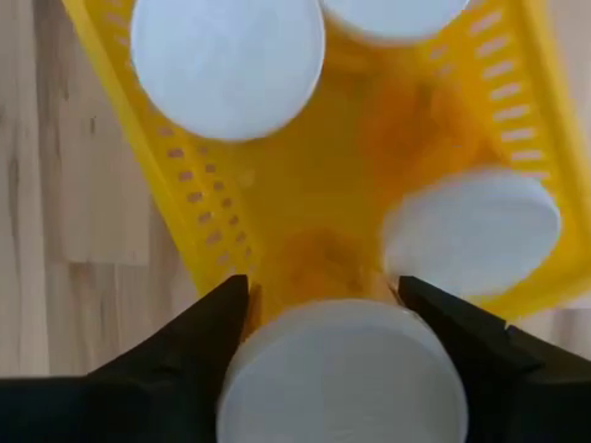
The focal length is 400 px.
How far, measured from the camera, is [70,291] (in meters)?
0.168

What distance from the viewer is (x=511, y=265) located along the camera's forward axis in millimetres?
101

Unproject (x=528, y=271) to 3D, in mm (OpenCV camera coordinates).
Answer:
(60, 13, 102)

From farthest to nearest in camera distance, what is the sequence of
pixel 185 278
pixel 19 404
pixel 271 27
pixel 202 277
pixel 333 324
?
1. pixel 185 278
2. pixel 202 277
3. pixel 271 27
4. pixel 333 324
5. pixel 19 404

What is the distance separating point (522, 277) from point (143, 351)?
92mm

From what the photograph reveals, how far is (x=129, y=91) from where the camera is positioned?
104 millimetres

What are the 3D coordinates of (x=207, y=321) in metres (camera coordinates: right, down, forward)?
(-0.017, 0.019, 0.077)

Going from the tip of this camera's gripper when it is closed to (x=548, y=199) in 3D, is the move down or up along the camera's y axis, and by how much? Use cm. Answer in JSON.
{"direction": "up", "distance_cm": 2.4}

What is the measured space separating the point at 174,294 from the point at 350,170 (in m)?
0.090

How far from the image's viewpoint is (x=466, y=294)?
4.11 inches

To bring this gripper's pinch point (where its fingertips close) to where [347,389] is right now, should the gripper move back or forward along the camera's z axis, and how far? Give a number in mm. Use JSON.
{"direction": "back", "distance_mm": 50}

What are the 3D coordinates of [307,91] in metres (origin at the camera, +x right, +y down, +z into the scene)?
(0.003, -0.030, 0.094)

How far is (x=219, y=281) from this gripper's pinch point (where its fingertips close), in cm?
3.3

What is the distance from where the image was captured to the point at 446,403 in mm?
61

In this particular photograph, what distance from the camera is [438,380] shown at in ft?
0.197

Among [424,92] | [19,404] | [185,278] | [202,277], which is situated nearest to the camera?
[19,404]

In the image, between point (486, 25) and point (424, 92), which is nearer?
point (486, 25)

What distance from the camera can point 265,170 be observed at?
0.521 ft

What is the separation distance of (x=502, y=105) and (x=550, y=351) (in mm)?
82

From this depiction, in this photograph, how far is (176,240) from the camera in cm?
11.0

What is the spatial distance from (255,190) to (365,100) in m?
0.055

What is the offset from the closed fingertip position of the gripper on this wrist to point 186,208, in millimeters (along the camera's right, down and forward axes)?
(-41, -23, 5)

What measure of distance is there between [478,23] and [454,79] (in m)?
0.022

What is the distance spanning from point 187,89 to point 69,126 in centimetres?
9.4

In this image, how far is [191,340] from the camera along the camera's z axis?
0.228 ft

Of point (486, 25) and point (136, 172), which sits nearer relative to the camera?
point (486, 25)

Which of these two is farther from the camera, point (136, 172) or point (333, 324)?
point (136, 172)
